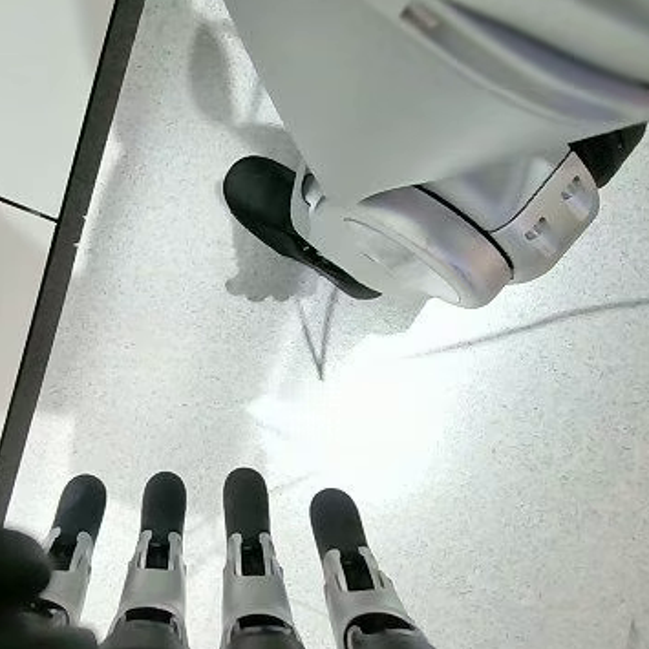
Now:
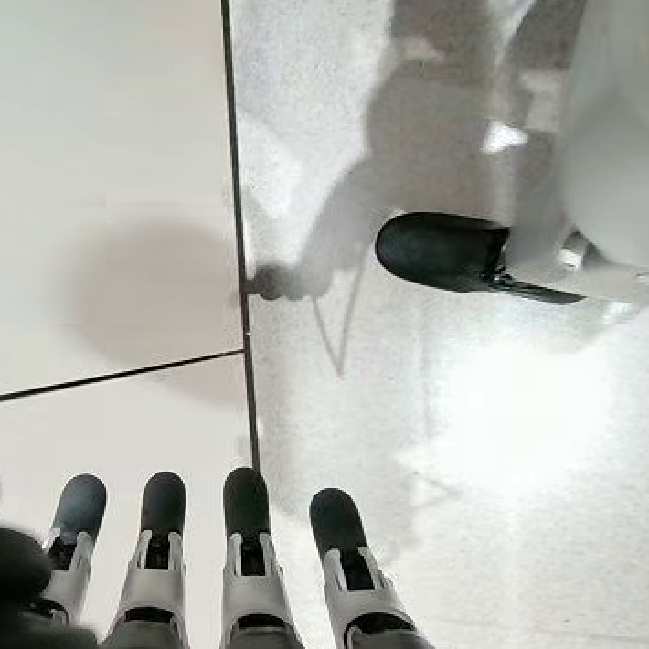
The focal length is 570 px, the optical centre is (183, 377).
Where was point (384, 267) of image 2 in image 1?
[226, 204]
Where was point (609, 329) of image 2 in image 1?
[382, 336]
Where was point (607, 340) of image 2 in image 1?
[377, 345]
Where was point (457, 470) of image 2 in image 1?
[218, 416]
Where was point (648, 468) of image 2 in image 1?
[363, 464]
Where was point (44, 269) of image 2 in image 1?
out of view
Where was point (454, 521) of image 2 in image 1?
[198, 460]
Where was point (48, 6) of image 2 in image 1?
out of view
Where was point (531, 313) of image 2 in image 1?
[330, 298]
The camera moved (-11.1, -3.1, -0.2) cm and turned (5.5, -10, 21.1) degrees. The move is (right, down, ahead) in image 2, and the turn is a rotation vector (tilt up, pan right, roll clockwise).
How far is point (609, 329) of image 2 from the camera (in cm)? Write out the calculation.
Same point in image 1: (382, 336)
Lens distortion: too large to triangulate
Estimated depth ≈ 51.9 cm
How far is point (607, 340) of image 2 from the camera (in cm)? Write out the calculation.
Same point in image 1: (377, 345)
Lens distortion: too large to triangulate
Estimated depth ≈ 52.0 cm
